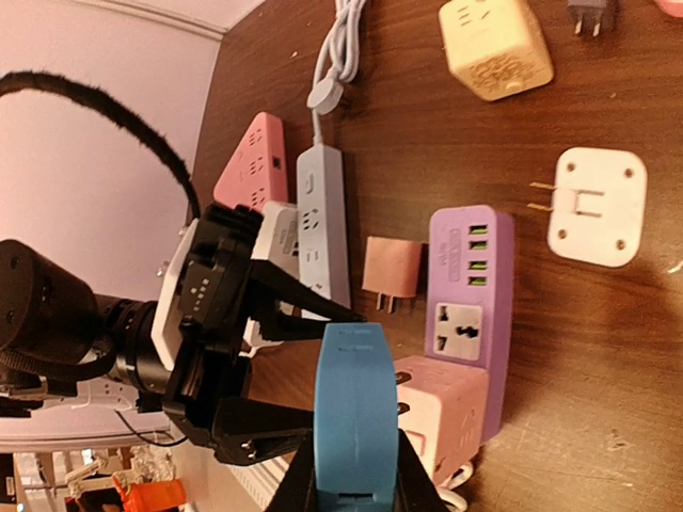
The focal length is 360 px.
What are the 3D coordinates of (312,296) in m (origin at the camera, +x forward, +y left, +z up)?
(0.222, 0.021, -0.026)

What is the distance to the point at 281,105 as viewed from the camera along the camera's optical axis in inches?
17.94

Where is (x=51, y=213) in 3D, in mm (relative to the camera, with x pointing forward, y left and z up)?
(576, 612, 82)

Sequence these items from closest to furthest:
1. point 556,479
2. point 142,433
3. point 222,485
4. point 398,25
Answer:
point 556,479
point 398,25
point 222,485
point 142,433

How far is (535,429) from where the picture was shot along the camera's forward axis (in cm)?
19.5

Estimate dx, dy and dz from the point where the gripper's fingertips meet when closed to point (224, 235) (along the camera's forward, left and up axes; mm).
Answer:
(38, 47, 61)

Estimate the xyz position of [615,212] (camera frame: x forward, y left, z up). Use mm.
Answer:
(159, -146, 22)

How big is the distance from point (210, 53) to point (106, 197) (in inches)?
16.95

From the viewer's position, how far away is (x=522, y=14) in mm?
165

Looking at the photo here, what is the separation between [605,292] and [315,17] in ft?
1.508

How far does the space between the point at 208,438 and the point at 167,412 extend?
32 millimetres

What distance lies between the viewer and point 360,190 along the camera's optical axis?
0.333 metres

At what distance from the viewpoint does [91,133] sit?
1.997 feet

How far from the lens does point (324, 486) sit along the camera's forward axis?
64mm

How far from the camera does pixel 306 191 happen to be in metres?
0.346

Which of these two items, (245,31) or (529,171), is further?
(245,31)

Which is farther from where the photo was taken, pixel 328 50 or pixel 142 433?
pixel 142 433

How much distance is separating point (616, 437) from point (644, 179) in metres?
0.150

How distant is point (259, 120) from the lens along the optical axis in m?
0.431

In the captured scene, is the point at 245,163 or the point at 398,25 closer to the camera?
the point at 398,25

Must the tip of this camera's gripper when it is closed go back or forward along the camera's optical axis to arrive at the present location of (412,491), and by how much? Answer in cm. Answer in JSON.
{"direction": "back", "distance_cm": 3.0}

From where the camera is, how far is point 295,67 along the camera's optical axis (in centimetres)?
43.8

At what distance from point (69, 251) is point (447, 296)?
0.758 meters

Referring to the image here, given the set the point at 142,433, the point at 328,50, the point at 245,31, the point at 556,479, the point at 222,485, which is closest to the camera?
the point at 556,479

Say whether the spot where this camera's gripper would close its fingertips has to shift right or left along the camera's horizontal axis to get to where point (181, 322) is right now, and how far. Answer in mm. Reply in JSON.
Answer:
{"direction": "left", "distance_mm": 91}

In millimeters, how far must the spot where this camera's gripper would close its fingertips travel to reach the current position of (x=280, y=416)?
82

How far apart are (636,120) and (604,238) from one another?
0.079m
